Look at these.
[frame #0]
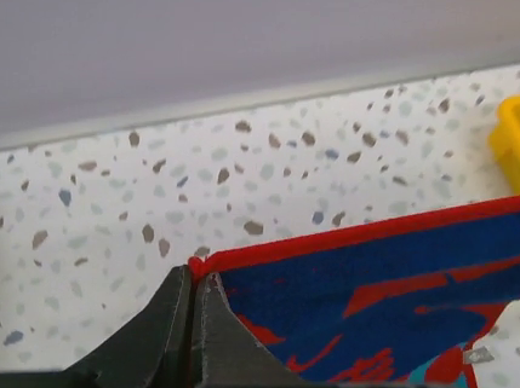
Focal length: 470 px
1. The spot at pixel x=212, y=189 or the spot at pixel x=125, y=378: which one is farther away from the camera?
The spot at pixel x=212, y=189.
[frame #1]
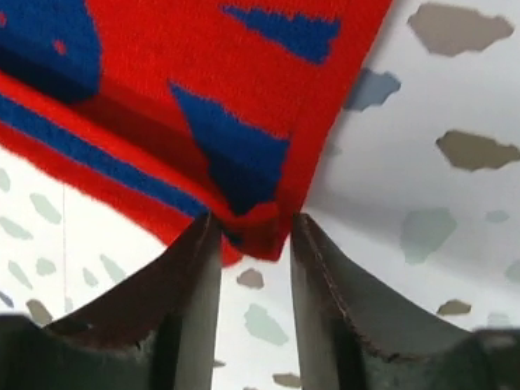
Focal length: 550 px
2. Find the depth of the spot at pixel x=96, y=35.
~14.8 cm.
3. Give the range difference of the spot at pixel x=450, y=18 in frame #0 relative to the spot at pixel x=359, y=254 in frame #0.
~41.4 cm.
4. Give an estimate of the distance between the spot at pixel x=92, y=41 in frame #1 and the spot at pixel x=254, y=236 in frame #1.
~7.3 cm.
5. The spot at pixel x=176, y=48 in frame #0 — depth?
~50.5 cm.
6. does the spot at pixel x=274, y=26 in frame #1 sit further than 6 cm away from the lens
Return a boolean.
True
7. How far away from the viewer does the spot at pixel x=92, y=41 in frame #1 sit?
~15.0 cm.
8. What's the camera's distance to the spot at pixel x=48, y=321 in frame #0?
~44.9 cm.
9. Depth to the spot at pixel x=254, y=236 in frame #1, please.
~16.6 cm.
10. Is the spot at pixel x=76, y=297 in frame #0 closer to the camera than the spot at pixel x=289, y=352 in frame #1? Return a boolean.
False
